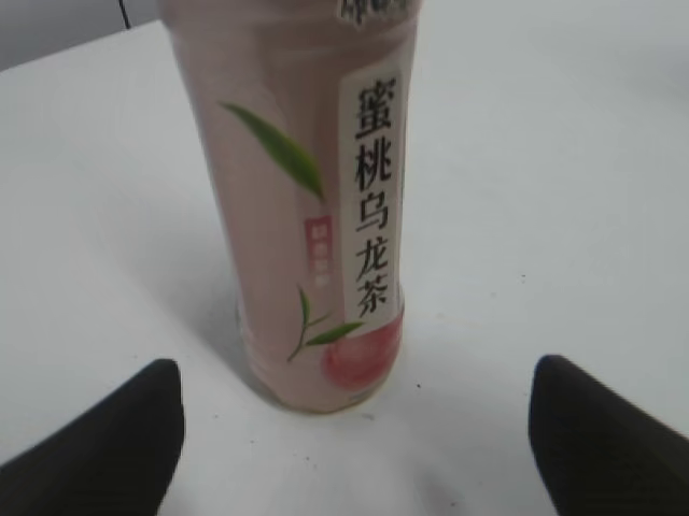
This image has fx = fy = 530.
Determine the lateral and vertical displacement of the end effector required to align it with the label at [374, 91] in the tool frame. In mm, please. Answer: Go 4 mm to the right and 64 mm up.
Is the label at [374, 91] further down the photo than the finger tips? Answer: No.
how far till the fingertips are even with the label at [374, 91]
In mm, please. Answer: About 24 mm along the axis.
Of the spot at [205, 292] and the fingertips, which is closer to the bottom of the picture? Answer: The fingertips are closer to the bottom edge than the spot at [205, 292].
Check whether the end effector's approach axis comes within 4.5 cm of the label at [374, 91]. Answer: no
